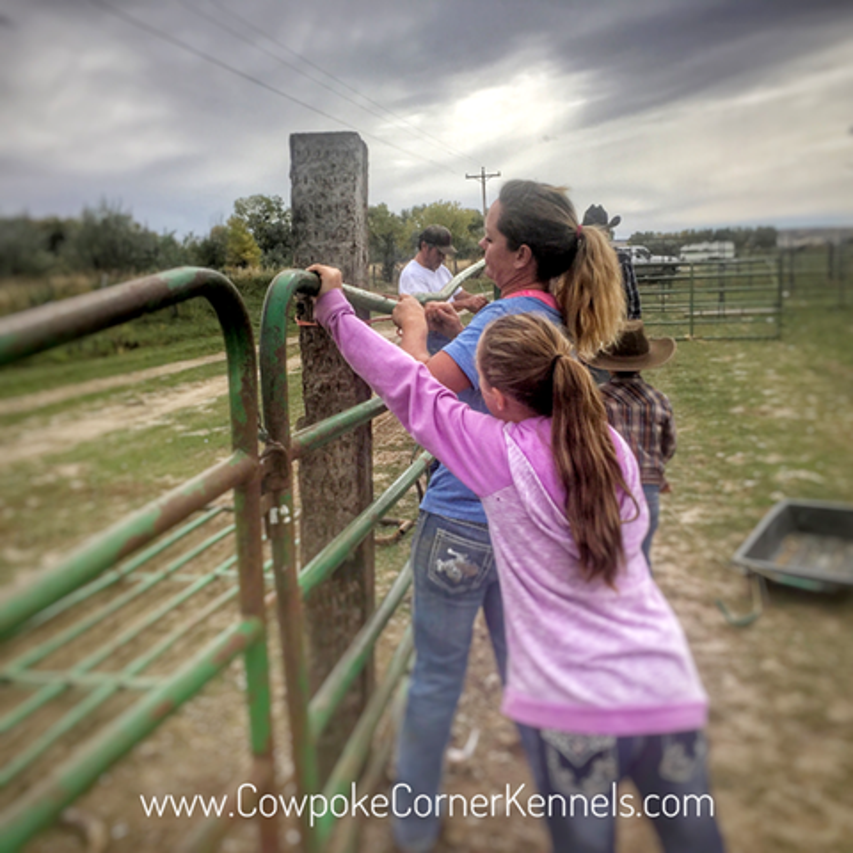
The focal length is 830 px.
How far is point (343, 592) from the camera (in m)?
2.24
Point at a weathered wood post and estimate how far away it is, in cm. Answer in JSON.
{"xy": [327, 395], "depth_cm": 216.0}
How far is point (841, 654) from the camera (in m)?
2.89
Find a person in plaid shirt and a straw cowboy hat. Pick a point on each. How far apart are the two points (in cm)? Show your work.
Person in plaid shirt: pixel (640, 411), depth ≈ 279.2 cm
Straw cowboy hat: pixel (635, 350), depth ≈ 279.9 cm
Difference in the image plane ≈ 20.3 cm
Depth difference = 279.9 - 279.2 = 0.7 cm
Distance = √(difference in the image plane² + depth difference²) = √(20.3² + 0.7²) = 20.3 cm
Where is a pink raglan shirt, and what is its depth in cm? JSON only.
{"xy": [541, 564], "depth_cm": 166.7}
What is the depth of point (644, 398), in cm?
281.6
